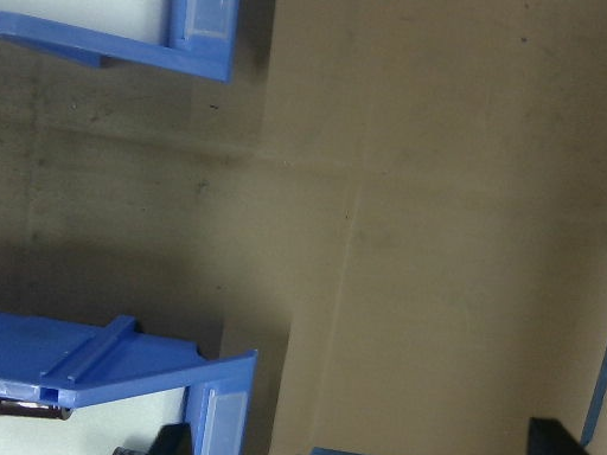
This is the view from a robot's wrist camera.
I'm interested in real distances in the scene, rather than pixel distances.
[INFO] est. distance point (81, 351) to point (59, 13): 9.4in
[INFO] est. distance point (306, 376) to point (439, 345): 4.5in
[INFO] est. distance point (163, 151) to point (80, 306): 5.7in
